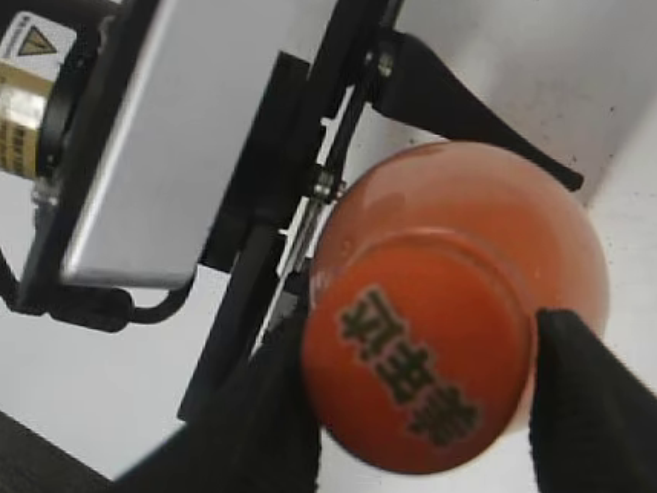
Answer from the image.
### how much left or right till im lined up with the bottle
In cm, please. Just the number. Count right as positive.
+0.2

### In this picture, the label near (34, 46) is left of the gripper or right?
left

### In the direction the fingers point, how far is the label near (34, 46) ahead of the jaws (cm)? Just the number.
8.9

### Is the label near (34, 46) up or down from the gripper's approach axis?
up

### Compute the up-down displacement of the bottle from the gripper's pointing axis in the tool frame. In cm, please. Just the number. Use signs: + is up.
+2.9

